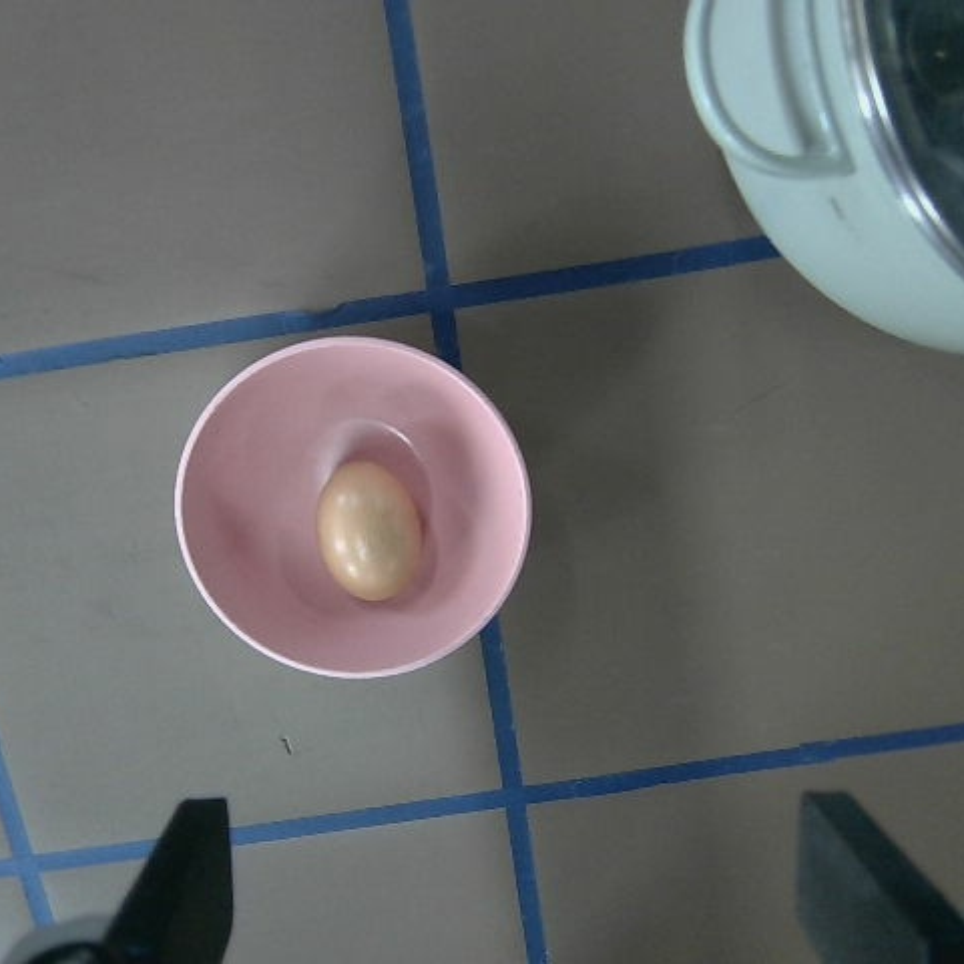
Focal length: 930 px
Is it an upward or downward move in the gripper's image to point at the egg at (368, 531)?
up
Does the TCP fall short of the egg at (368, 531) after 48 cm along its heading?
no
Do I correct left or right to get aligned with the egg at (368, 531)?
left
